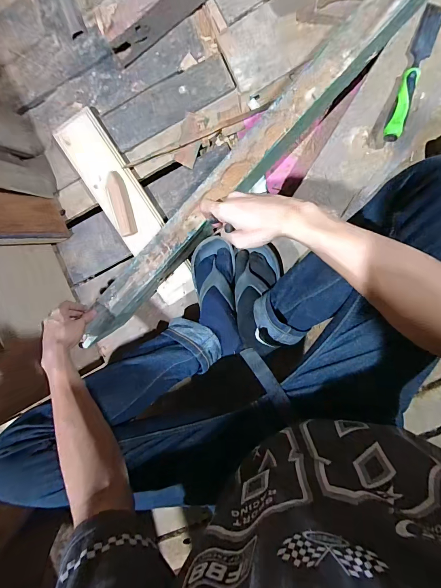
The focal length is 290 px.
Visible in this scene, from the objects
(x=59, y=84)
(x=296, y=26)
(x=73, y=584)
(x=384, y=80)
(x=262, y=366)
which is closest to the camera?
(x=73, y=584)

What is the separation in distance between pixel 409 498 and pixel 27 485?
50.9 centimetres

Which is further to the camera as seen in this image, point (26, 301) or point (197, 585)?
point (26, 301)

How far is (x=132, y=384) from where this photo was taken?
0.55 m

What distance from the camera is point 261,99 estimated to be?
2.184 feet

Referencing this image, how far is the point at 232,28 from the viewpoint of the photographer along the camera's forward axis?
65.7cm

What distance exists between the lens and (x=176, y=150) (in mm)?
685

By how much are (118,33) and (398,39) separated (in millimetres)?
559

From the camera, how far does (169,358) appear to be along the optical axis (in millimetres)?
573

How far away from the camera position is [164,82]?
2.205ft

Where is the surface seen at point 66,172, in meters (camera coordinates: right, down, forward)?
(-0.382, -0.302, 0.721)

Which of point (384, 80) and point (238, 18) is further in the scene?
point (238, 18)

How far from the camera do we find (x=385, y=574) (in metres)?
0.19

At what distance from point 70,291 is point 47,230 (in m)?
0.16

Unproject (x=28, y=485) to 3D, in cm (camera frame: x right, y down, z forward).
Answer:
(-29.3, 29.2, 44.2)

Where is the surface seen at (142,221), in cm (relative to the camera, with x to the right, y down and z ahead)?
(-18.6, -17.3, 68.8)

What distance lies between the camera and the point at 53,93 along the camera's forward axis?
71.7 centimetres

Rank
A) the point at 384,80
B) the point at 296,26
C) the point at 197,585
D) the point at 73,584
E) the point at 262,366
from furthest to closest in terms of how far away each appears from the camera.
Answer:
the point at 296,26 → the point at 384,80 → the point at 262,366 → the point at 73,584 → the point at 197,585

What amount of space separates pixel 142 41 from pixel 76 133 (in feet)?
0.82

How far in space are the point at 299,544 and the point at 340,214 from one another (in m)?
0.56

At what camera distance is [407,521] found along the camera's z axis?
0.21 meters

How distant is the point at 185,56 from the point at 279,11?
229mm

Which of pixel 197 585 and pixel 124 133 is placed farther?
pixel 124 133
